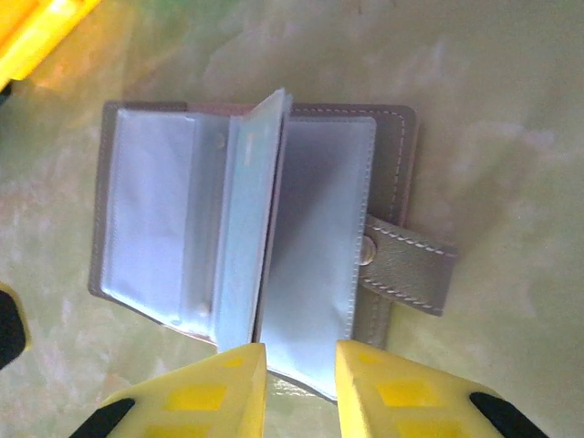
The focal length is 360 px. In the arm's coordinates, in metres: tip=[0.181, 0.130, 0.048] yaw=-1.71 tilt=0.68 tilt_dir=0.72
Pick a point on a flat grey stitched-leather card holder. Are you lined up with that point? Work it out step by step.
Flat grey stitched-leather card holder: pixel (399, 164)
Going straight down, the gripper lands at: (321, 345)
Error right in the image ≈ 0.017 m
Error up in the image ≈ 0.054 m
Image right, in the arm's axes = (cos(yaw), sin(yaw)) = (cos(-1.71), sin(-1.71)) = (-0.139, -0.990)
Image up, in the arm's axes = (-sin(yaw), cos(yaw)) = (0.990, -0.139)
Move = error right × image right + error up × image up = 0.017 × (-0.139, -0.990) + 0.054 × (0.990, -0.139) = (0.051, -0.024) m
Target = tip + move = (0.181, 0.130) + (0.051, -0.024) = (0.232, 0.106) m
Distance to move = √(0.051² + (-0.024)²) = 0.056 m
Lined up (within 0.02 m)? 0.056 ≥ 0.02, so no
